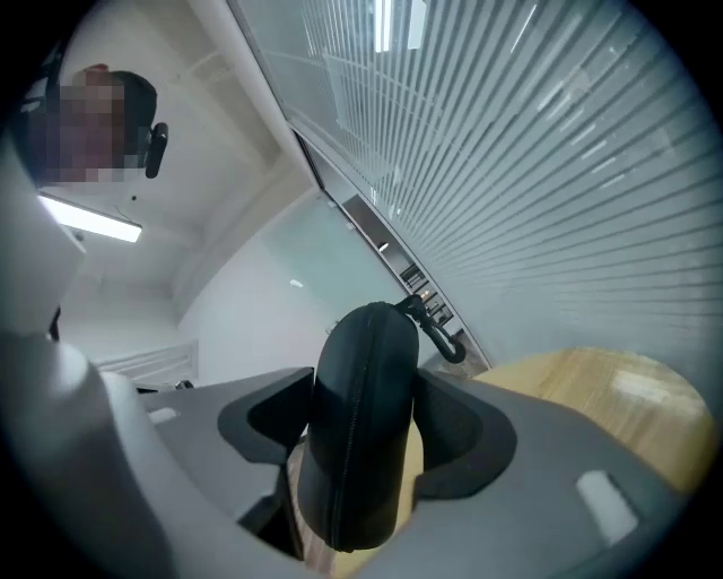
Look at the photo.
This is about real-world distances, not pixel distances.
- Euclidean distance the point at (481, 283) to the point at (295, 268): 173.6 centimeters.
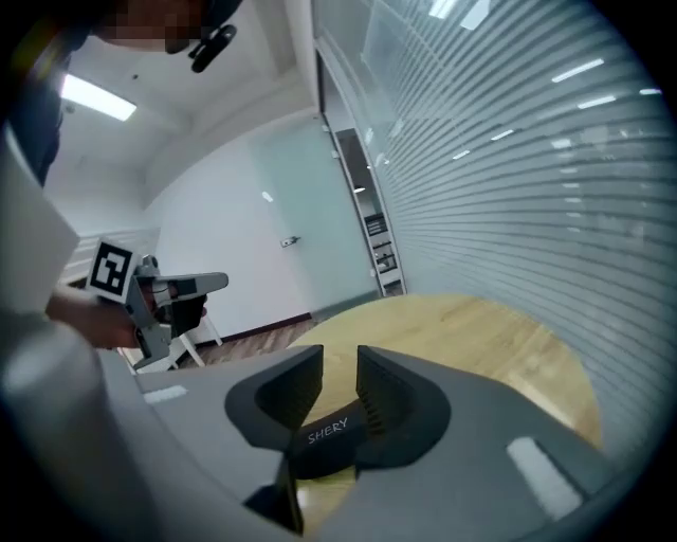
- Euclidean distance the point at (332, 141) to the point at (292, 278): 162.8 centimeters.
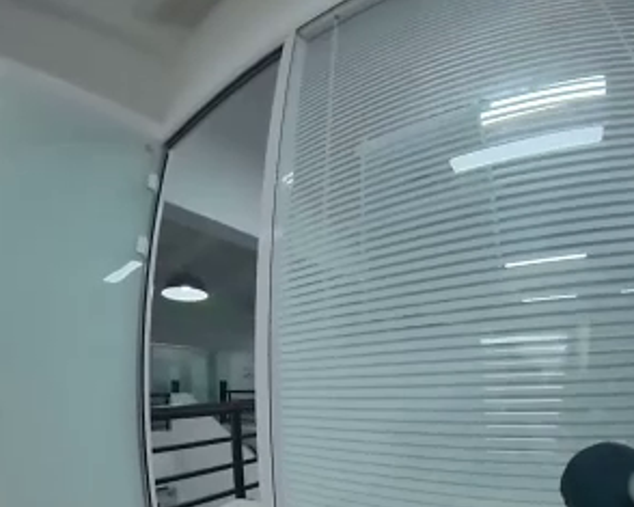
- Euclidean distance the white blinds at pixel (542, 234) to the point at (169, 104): 203.8 centimeters.
